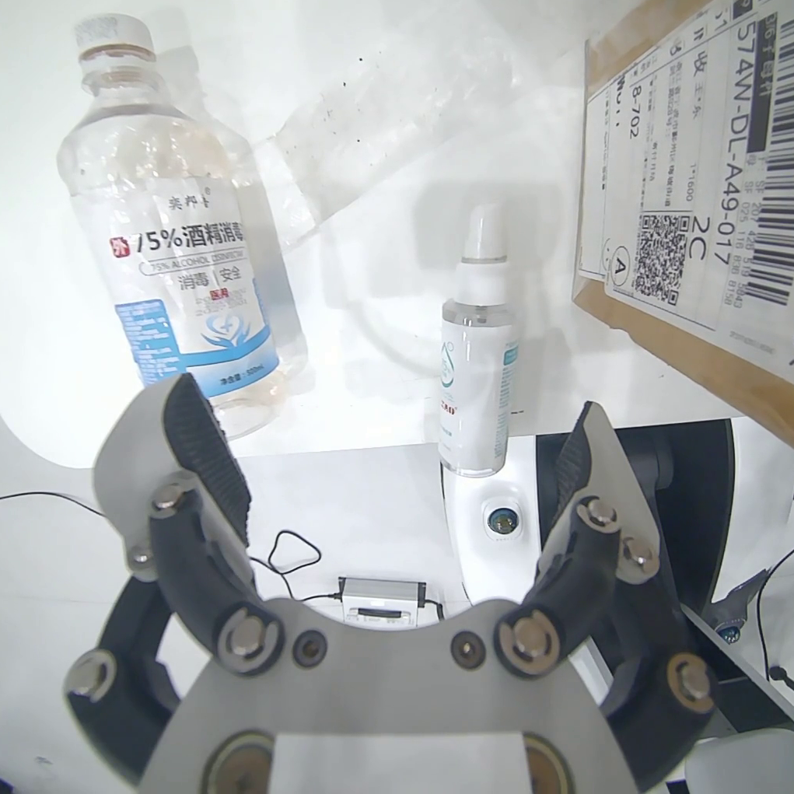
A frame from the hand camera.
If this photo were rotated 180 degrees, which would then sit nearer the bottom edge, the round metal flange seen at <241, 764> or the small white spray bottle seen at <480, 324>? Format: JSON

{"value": "the small white spray bottle"}

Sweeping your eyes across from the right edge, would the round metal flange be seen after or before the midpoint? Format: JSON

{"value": "after"}

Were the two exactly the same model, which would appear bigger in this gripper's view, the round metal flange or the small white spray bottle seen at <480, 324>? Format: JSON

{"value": "the round metal flange"}

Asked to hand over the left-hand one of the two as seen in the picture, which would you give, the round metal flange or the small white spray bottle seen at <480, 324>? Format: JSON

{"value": "the round metal flange"}

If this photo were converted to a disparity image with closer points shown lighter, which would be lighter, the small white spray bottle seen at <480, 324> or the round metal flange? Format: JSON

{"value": "the round metal flange"}

